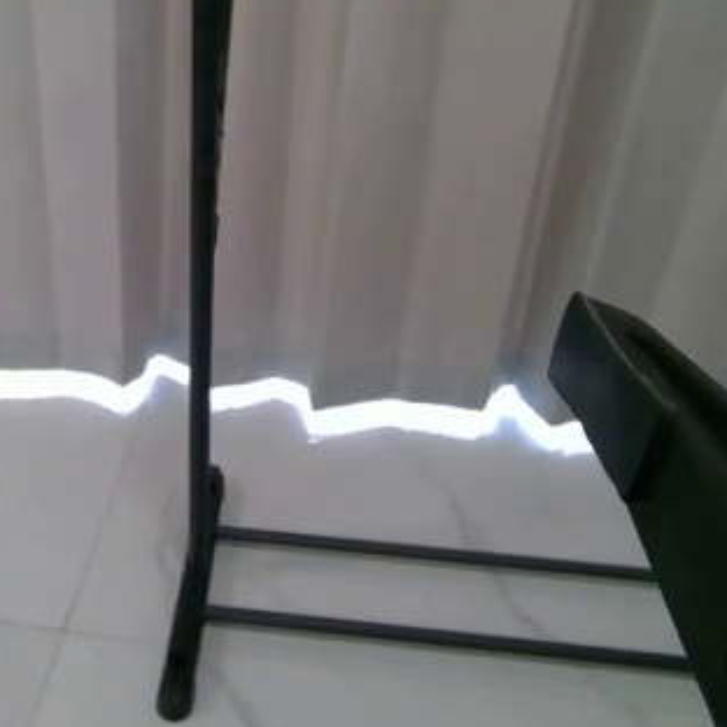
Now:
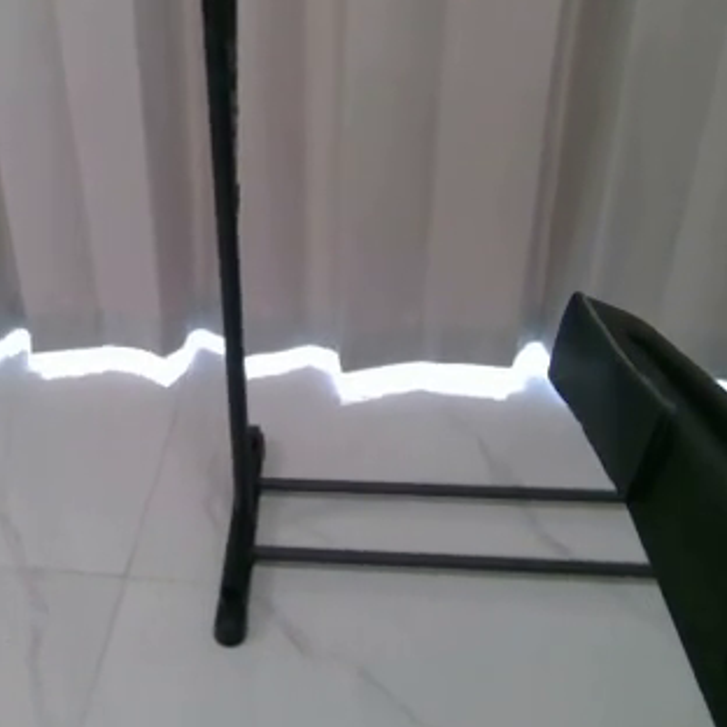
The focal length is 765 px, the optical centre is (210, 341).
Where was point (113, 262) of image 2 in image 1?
[75, 276]
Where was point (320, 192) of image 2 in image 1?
[301, 220]
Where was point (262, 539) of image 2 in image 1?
[215, 596]
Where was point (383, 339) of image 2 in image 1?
[356, 373]
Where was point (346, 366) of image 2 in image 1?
[316, 403]
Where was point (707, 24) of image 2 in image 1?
[718, 80]
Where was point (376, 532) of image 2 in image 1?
[338, 594]
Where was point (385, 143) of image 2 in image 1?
[374, 174]
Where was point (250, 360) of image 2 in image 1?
[215, 390]
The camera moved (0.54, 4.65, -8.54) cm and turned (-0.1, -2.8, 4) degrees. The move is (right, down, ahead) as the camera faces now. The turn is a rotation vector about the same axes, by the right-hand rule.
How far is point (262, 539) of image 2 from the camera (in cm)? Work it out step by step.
Match in image 1: (215, 596)
Lens distortion: small
With the camera's turn undone = (215, 596) rotated by (0.1, 2.8, -4) degrees = (270, 593)
Disparity in y = 593 - 539 = 54 px
Pixels from centre = 593 - 341 = 252 px
Depth = (focal length * move down - pixels from centre * move ahead) / disparity = (765 * 4.65 - 252 * (-8.54)) / 54 = (3557.25 - (-2152.08)) / 54 = 5709.33 / 54 = 105.7 cm
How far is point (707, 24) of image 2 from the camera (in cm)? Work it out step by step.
Match in image 1: (718, 80)
Lens distortion: small
With the camera's turn undone = (718, 80) rotated by (0.1, 2.8, -4) degrees = (754, 32)
Disparity in x = 754 - 707 = 47 px
Pixels from centre = 754 - 210 = 544 px
Depth = (focal length * move right - pixels from centre * move ahead) / disparity = (765 * 0.54 - 544 * (-8.54)) / 47 = (413.1 - (-4645.76)) / 47 = 5058.86 / 47 = 107.6 cm
